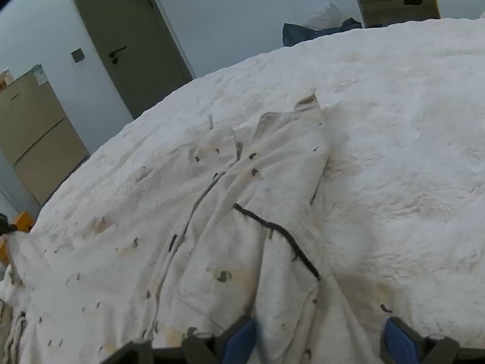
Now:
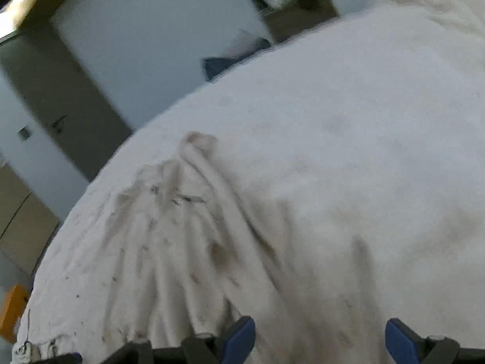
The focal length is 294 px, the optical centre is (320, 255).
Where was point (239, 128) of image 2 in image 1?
[320, 105]
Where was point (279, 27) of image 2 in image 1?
[369, 11]
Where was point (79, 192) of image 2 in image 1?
[116, 129]
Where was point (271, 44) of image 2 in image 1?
[363, 26]
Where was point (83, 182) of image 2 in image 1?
[127, 117]
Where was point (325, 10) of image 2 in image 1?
[426, 7]
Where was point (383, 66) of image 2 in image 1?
out of view
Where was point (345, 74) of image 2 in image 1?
[474, 79]
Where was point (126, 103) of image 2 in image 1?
[193, 50]
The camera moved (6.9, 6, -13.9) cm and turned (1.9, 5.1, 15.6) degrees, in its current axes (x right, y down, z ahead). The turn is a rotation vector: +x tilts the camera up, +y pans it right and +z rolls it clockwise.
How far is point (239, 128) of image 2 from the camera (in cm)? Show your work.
Same point in image 1: (320, 105)
Lens distortion: too large to triangulate
Depth by eye ~ 51.9 cm
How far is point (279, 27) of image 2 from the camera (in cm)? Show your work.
Same point in image 1: (369, 11)
Lens distortion: too large to triangulate
Depth by eye ~ 148.1 cm
